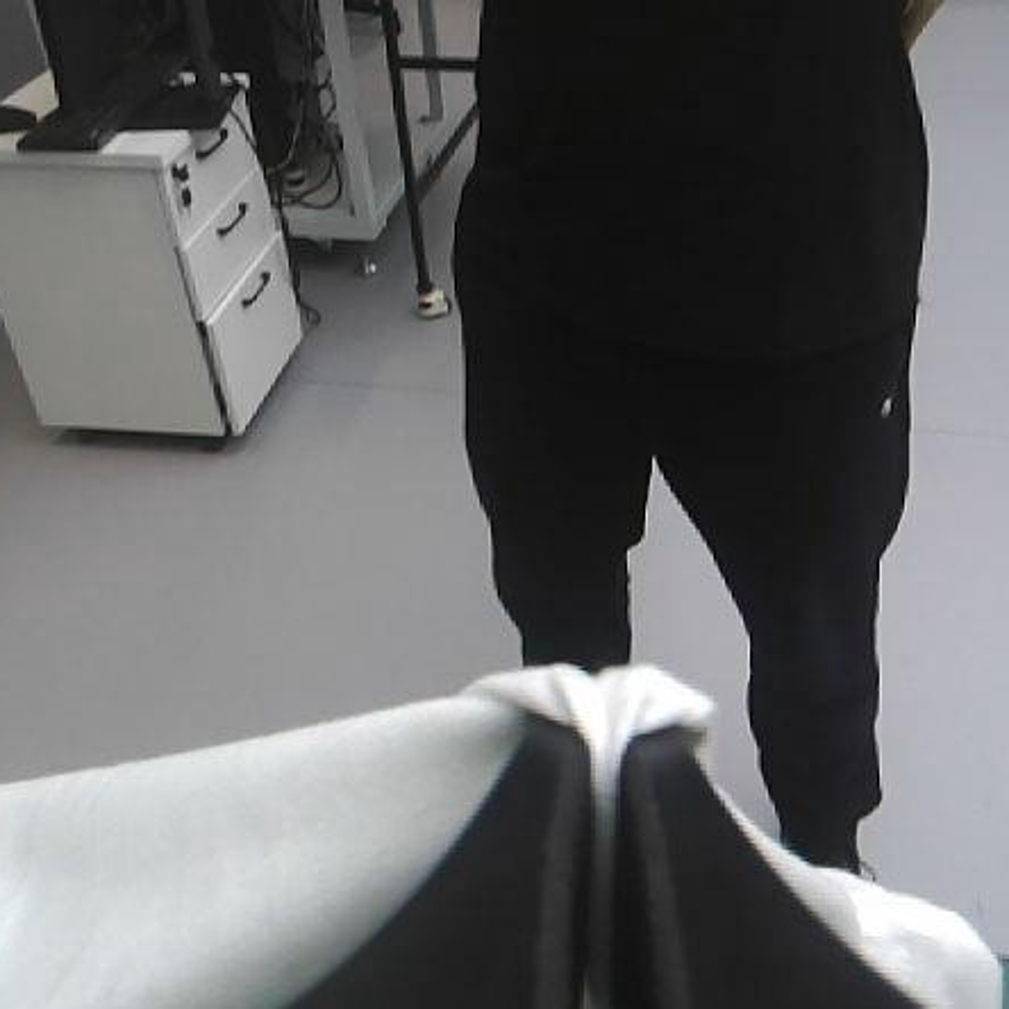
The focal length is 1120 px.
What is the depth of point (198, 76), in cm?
213.1
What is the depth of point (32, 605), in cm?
186.7
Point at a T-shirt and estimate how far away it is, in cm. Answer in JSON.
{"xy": [698, 180], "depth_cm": 72.9}
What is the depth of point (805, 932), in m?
0.078
